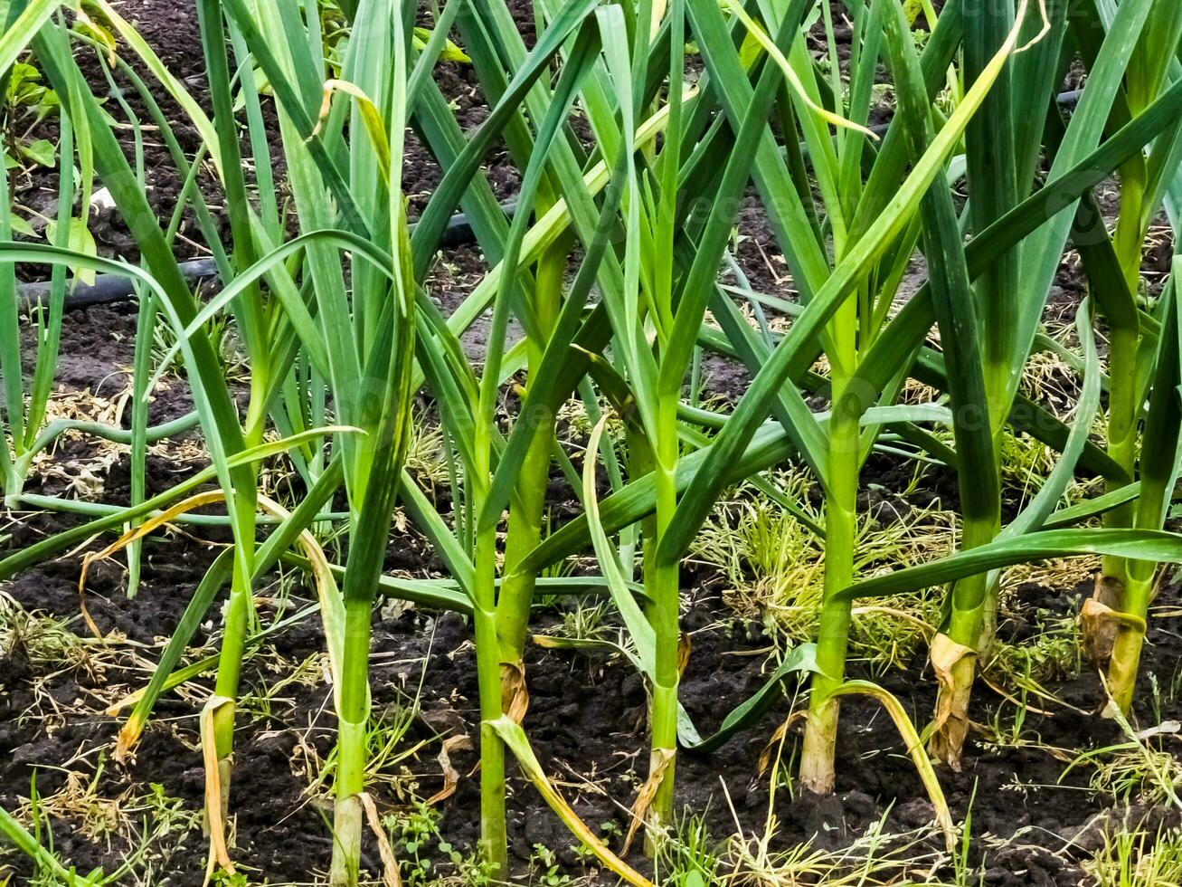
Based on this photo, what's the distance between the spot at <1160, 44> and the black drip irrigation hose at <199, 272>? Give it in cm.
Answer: 84.1 centimeters.
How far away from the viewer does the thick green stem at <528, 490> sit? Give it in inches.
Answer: 38.8 inches.
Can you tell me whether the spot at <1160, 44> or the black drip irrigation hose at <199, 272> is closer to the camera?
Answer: The spot at <1160, 44>.
